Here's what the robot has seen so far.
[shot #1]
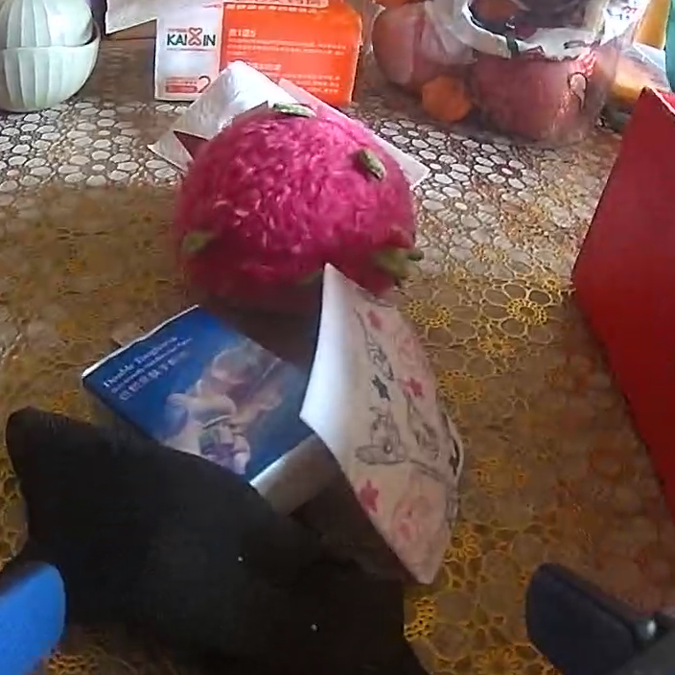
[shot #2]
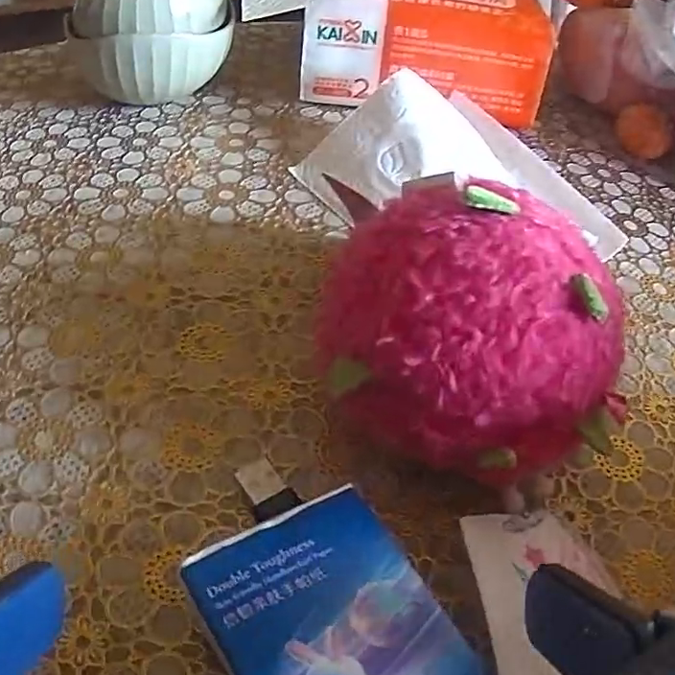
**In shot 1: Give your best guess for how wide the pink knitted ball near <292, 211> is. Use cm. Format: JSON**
{"result_cm": 9.1}

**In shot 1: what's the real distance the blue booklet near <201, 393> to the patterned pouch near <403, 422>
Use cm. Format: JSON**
{"result_cm": 6.4}

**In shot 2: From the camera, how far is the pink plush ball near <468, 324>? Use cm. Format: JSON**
{"result_cm": 17.8}

